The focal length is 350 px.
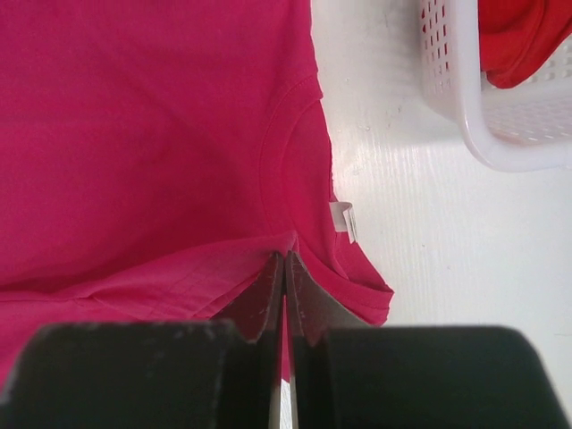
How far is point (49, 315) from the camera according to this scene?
25.9cm

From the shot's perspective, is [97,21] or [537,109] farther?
[537,109]

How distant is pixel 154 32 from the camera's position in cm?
23.4

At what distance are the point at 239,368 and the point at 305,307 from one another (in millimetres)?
43

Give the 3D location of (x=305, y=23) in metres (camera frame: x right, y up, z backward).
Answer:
(0.012, 0.134, -0.238)

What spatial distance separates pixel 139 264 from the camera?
0.266 m

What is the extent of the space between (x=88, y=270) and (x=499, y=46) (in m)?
0.329

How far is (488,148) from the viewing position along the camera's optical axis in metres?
0.185

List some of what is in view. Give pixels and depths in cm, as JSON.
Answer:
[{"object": "magenta cloth", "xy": [134, 135], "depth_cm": 24.6}, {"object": "collar", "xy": [304, 161], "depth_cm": 26.2}]

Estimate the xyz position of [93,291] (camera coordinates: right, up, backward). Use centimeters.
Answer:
(-13.9, -5.2, -24.8)

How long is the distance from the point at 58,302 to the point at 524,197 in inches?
15.63

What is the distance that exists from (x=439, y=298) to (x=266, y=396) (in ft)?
0.989

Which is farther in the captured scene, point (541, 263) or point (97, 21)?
point (541, 263)

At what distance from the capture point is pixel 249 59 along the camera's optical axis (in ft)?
0.809

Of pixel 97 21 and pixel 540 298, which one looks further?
pixel 540 298

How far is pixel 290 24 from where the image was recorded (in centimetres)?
24.0

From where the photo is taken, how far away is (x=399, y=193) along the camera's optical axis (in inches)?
11.59

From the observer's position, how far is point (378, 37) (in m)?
0.263
